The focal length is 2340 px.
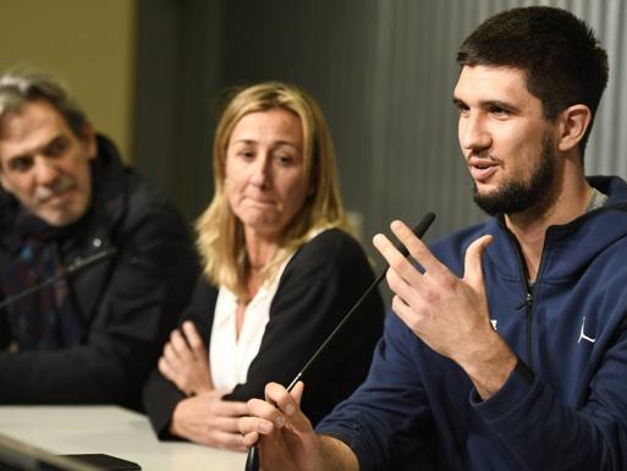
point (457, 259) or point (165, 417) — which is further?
point (165, 417)

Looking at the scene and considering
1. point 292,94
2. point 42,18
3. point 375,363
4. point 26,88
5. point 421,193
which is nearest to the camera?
point 375,363

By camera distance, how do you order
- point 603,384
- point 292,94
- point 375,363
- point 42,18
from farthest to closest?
point 42,18 > point 292,94 > point 375,363 > point 603,384

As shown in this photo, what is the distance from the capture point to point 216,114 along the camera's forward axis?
217 inches

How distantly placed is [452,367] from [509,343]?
0.19 meters

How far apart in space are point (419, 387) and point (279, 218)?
109 cm

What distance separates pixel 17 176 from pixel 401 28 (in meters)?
1.98

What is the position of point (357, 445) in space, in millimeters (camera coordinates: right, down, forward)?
(72, 344, 3828)

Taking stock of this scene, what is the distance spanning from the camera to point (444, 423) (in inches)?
155

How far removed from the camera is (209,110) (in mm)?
10061

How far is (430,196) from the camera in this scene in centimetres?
769

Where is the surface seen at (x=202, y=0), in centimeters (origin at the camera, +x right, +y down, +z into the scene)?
(-48, -101, 1011)

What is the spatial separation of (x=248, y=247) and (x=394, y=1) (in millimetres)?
2996

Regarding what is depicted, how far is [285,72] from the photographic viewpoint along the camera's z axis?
9.37 m

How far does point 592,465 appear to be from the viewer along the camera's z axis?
3.28 metres

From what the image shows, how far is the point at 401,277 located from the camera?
3.32 meters

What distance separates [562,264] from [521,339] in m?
0.15

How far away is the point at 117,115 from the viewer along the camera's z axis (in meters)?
9.84

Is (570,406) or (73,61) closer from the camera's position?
(570,406)

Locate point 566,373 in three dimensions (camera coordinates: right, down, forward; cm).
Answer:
(39, 21, 364)

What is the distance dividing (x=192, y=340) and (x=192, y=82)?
16.9 ft

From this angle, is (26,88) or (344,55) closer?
(26,88)

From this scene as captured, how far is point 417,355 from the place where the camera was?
4.01 meters
